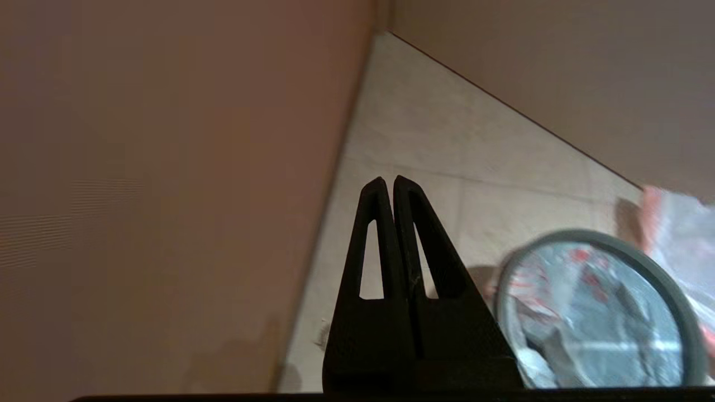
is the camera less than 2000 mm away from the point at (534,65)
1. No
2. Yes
2. Yes
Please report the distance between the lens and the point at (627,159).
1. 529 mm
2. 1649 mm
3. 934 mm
3. 934 mm
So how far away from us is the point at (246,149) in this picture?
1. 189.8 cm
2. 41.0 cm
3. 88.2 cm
2. 41.0 cm
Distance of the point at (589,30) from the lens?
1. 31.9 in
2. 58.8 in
1. 31.9 in
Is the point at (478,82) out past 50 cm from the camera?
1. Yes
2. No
1. Yes
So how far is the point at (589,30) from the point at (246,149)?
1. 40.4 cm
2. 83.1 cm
2. 83.1 cm
